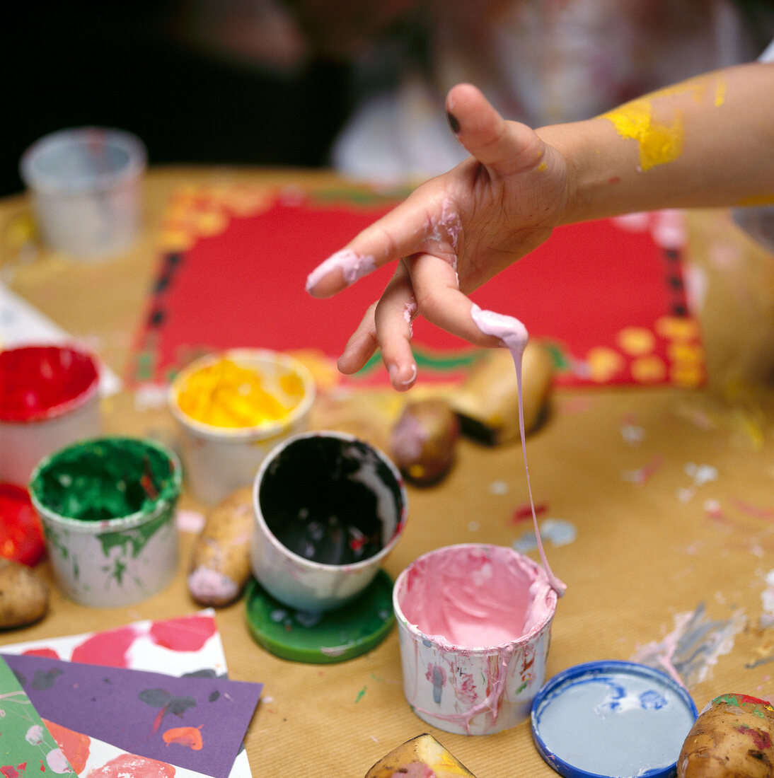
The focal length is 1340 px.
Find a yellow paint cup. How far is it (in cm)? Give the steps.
Location: (237, 415)
Edges: (187, 484), (286, 355)
Size in the image = sqrt((286 - 187)**2 + (484 - 355)**2) = 163 px
Physical size ~ 8.5 cm
Depth = focal length * physical size / size in the image = 1340 * 8.5 / 163 = 69.9 cm
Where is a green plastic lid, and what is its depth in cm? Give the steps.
Location: (321, 625)
Edges: (250, 629), (394, 619)
Size in the image = sqrt((394 - 250)**2 + (629 - 619)**2) = 144 px
Physical size ~ 6.7 cm
Depth = focal length * physical size / size in the image = 1340 * 6.7 / 144 = 62.3 cm
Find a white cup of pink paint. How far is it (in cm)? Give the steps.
Location: (474, 636)
Edges: (469, 733), (477, 544)
Size in the image = sqrt((477 - 469)**2 + (733 - 544)**2) = 189 px
Physical size ~ 8.1 cm
Depth = focal length * physical size / size in the image = 1340 * 8.1 / 189 = 57.4 cm
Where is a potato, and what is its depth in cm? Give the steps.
Location: (223, 552)
Edges: (207, 605), (244, 486)
Size in the image = sqrt((244 - 207)**2 + (605 - 486)**2) = 125 px
Physical size ~ 5.9 cm
Depth = focal length * physical size / size in the image = 1340 * 5.9 / 125 = 63.2 cm
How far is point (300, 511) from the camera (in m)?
0.642
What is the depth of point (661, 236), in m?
0.910
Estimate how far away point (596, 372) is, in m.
0.789
